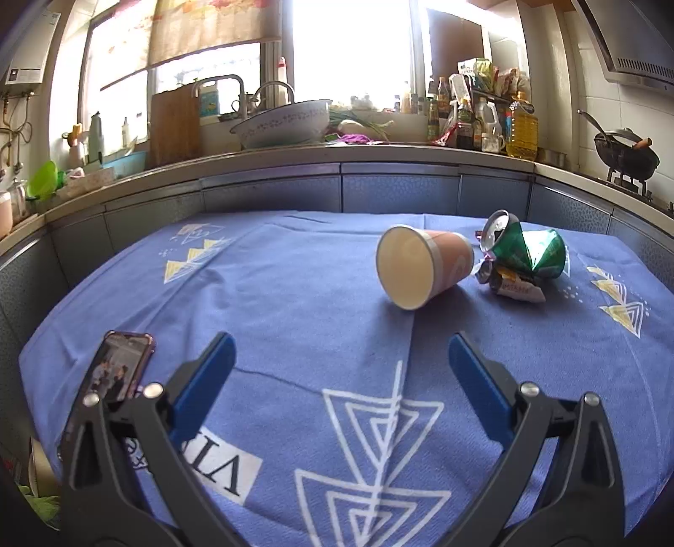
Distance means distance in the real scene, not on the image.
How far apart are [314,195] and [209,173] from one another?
29.0 cm

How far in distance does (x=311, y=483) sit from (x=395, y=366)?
102mm

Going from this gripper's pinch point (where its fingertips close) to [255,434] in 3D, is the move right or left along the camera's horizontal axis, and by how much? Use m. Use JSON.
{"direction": "left", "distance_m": 0.054}

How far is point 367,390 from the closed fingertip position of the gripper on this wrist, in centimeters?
6.1

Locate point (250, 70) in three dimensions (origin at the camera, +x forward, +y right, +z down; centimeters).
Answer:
(100.9, -47.5, -102.7)

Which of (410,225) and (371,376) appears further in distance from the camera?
(410,225)

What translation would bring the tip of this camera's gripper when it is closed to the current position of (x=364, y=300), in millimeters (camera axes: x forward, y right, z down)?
(118, 23, -3)

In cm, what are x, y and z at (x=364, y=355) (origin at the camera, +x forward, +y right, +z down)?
(18.9, 1.8, 6.7)

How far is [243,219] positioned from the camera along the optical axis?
50.8cm

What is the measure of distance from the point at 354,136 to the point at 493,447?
2.948ft

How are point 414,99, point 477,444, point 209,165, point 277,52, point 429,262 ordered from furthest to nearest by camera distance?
point 414,99 → point 277,52 → point 209,165 → point 429,262 → point 477,444

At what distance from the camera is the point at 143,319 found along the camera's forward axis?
222 mm

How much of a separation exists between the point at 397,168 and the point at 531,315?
1.886 feet

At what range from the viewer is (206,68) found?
3.204 feet

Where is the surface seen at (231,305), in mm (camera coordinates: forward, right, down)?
(248, -113, 39)

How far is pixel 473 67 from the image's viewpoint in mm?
861

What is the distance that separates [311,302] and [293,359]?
0.07 meters

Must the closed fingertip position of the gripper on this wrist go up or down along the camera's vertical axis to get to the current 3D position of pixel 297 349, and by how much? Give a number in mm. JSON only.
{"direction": "down", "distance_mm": 30}

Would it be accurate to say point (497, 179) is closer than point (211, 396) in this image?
No

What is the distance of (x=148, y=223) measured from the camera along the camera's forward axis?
0.60 m

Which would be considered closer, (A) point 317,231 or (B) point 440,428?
(B) point 440,428

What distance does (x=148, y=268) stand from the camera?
0.33m

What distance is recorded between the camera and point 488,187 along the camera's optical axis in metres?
0.76

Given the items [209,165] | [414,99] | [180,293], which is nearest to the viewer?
[180,293]

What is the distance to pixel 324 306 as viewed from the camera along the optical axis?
24.4cm

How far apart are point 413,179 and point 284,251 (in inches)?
20.13

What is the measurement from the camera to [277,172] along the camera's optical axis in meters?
0.62
